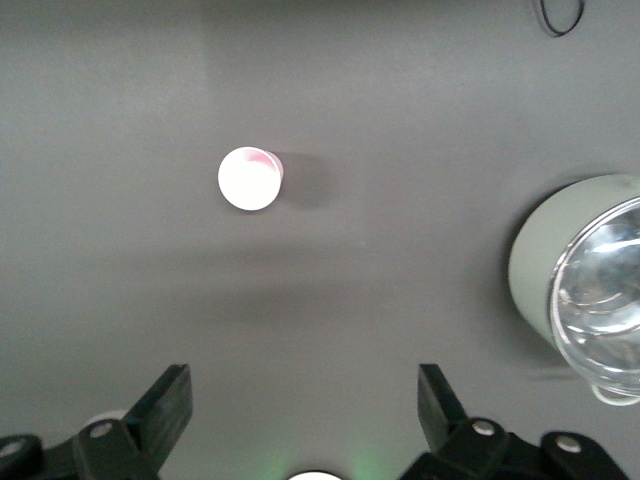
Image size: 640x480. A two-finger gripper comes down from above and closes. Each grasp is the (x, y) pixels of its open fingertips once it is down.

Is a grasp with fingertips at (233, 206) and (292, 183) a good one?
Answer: Yes

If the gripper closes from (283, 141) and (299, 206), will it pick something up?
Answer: No

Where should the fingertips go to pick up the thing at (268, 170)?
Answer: [[232, 148], [285, 188]]

